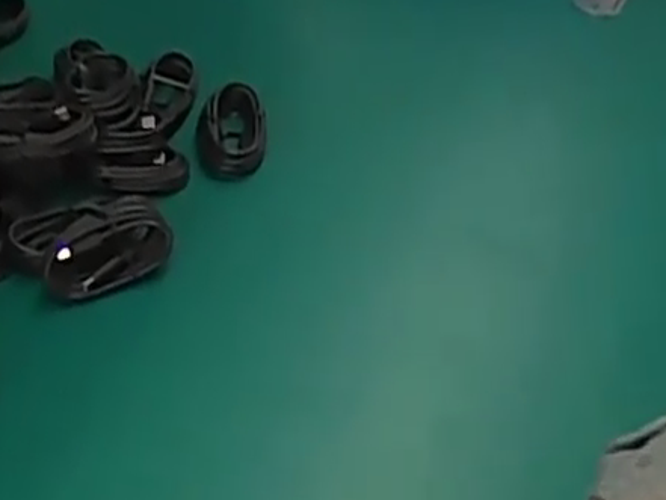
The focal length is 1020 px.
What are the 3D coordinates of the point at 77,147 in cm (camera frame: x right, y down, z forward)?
(-15.1, -6.1, 59.3)

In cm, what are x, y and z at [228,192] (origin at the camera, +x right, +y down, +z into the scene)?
(-6.9, -3.8, 66.6)

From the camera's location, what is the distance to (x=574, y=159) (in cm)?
101.6

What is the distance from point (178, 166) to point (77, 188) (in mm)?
67

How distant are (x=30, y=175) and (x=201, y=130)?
0.12m

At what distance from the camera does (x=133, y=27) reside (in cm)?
82.7

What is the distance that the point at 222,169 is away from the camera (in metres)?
0.64

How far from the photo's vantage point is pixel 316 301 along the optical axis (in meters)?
0.68

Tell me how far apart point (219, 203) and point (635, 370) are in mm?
707

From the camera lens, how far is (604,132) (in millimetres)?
1009

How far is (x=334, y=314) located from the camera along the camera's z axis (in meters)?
0.67

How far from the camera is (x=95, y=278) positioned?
57.1cm

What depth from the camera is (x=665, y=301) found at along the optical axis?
1168 millimetres

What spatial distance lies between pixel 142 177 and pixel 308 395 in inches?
6.85

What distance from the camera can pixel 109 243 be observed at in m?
0.57

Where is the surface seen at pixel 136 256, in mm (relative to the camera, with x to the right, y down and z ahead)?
(-114, 4, 583)
